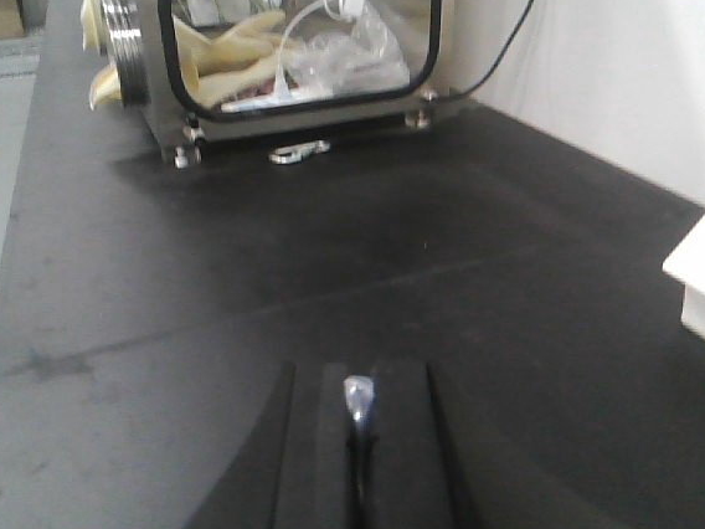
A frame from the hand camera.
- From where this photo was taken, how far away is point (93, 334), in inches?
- approx. 20.0in
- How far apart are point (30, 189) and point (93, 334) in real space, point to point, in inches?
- approx. 13.8in
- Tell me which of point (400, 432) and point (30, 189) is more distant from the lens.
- point (30, 189)
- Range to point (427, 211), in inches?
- approx. 27.4in
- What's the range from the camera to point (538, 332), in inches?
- approx. 19.7in
